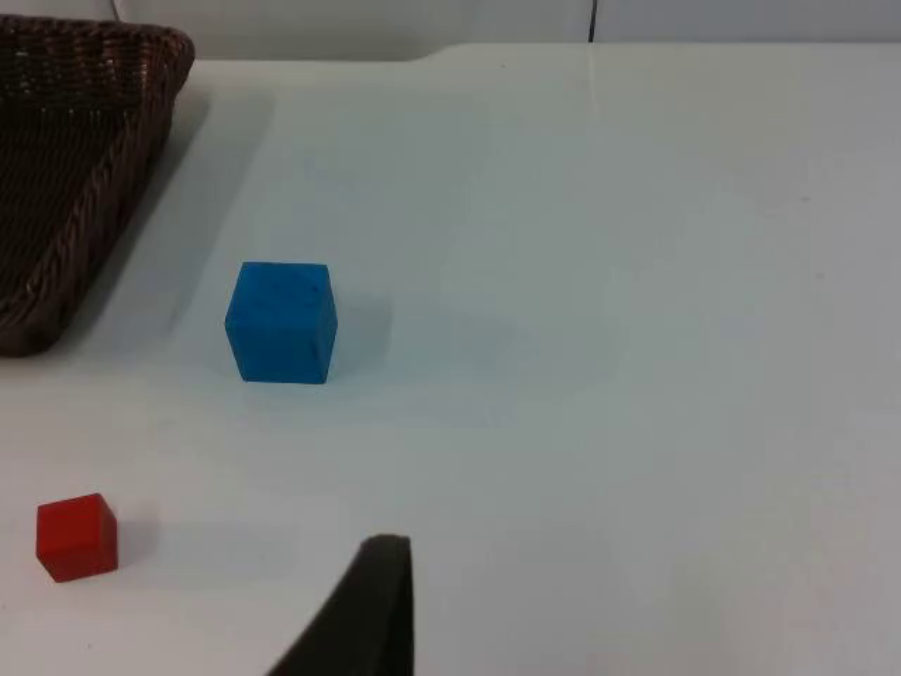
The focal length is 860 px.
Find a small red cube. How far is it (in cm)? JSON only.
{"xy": [78, 535], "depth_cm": 40.5}
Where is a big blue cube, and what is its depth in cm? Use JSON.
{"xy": [283, 324], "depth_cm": 46.3}
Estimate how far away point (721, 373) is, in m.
0.500
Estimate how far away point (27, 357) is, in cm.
51.4
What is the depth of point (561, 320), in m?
0.529
